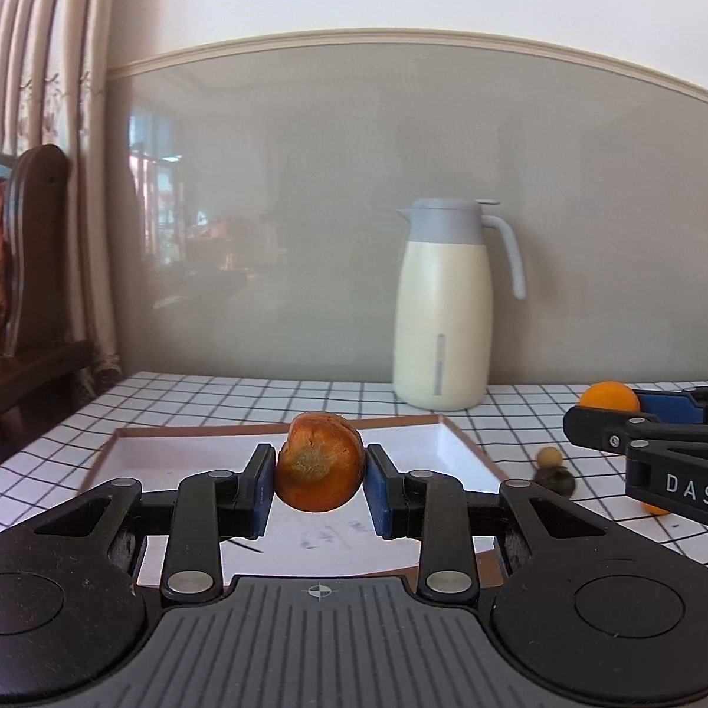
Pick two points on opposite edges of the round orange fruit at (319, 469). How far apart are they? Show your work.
Physical span ≈ 3.2 cm
Edge pixels: (309, 511), (333, 414)
Apparent span = √((333 − 309)² + (511 − 414)²) = 100 px
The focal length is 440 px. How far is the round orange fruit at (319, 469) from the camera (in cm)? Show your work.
Distance = focal length × physical span ÷ apparent span = 440 × 3.2 ÷ 100 = 14.1 cm
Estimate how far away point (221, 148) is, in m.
0.662
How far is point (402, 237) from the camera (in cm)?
66.2
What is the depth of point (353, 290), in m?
0.692
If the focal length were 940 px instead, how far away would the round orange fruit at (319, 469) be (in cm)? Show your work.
Distance = focal length × physical span ÷ apparent span = 940 × 3.2 ÷ 100 = 30.1 cm
